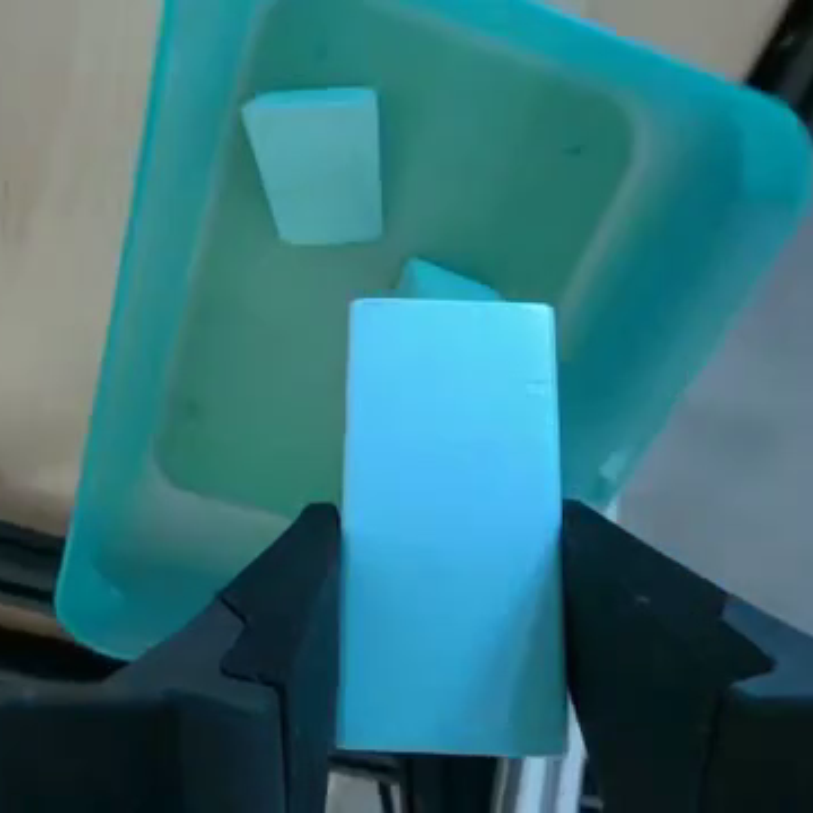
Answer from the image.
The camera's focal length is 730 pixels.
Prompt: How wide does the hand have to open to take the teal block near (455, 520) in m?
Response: around 0.028 m

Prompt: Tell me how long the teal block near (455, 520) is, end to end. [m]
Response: around 0.059 m

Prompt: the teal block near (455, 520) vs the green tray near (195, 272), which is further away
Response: the green tray

